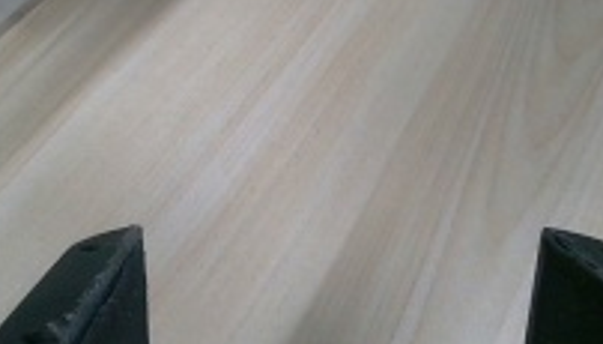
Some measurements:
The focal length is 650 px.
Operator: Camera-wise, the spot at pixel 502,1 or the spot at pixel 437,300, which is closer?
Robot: the spot at pixel 437,300
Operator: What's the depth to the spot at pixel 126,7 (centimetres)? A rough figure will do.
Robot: 21 centimeters
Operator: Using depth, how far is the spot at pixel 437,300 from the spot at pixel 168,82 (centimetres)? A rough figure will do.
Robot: 10 centimeters
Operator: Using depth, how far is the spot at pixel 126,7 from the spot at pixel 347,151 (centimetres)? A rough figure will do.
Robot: 8 centimeters
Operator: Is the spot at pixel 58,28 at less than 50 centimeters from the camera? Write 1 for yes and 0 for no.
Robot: 1
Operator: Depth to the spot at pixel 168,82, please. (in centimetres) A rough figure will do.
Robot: 19 centimeters
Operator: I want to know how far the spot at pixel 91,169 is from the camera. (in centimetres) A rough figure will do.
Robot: 17 centimeters
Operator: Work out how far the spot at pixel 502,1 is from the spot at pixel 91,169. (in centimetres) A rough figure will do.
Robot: 16 centimeters
